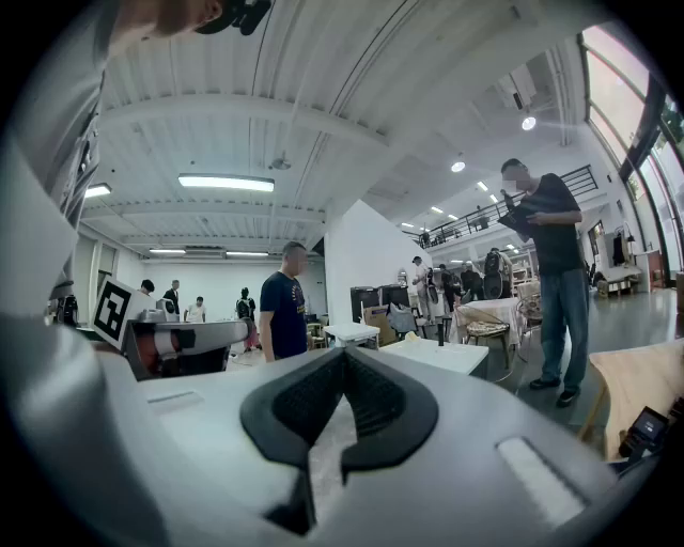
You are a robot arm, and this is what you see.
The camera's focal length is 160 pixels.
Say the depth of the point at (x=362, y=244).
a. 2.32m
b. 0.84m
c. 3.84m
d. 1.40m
c
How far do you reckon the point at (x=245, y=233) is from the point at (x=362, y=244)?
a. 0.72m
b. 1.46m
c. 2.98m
c
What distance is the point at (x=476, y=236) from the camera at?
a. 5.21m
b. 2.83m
a
